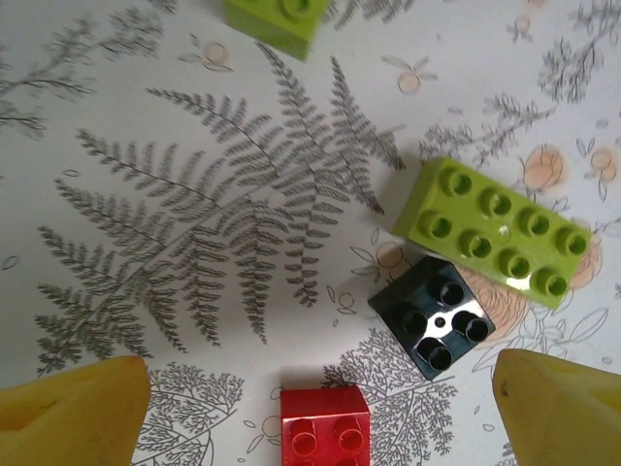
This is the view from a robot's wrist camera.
Operator: how far away is the long lime-green brick at (494, 233) from the camera in this shot
[A] 8.1 cm [B] 13.3 cm
Robot: [B] 13.3 cm
Operator: Does the spot at (513, 157) lie farther from the camera than the spot at (123, 449)?
[A] Yes [B] No
Robot: [A] Yes
Operator: Estimate the camera's range to the spot at (398, 27).
[A] 8.1 cm [B] 25.7 cm [C] 4.5 cm [D] 14.4 cm
Robot: [D] 14.4 cm
Operator: distance from camera to the spot at (542, 282)?
[A] 46.1 cm [B] 13.2 cm [C] 86.1 cm [D] 24.7 cm
Robot: [B] 13.2 cm
Operator: Find the depth of the spot at (53, 150).
[A] 39.9 cm [B] 13.5 cm [C] 23.2 cm [D] 7.8 cm
Robot: [B] 13.5 cm
Operator: Compute the depth of the spot at (278, 218) in camera coordinates.
[A] 3.8 cm [B] 14.4 cm [C] 28.1 cm [D] 7.4 cm
Robot: [B] 14.4 cm
Operator: So how far is the spot at (53, 150) from the long lime-green brick at (494, 233)?
[A] 16.0 cm [B] 31.8 cm [C] 125.7 cm [D] 63.2 cm
Robot: [A] 16.0 cm
Operator: Please report the distance between the lens and the spot at (458, 57).
[A] 14.7 cm [B] 22.4 cm [C] 34.3 cm
Robot: [A] 14.7 cm
